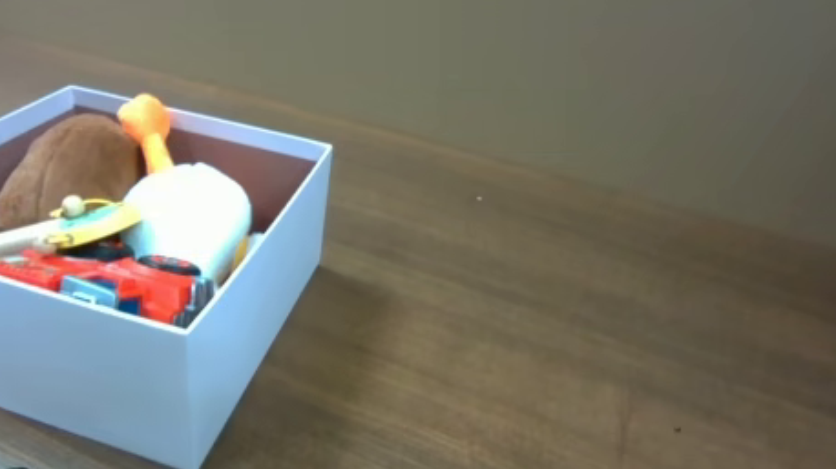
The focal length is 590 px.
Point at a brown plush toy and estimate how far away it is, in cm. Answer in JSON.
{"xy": [79, 161], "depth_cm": 32.8}
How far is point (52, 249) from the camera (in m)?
0.29
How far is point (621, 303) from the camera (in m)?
0.43
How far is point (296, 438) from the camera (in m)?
0.30
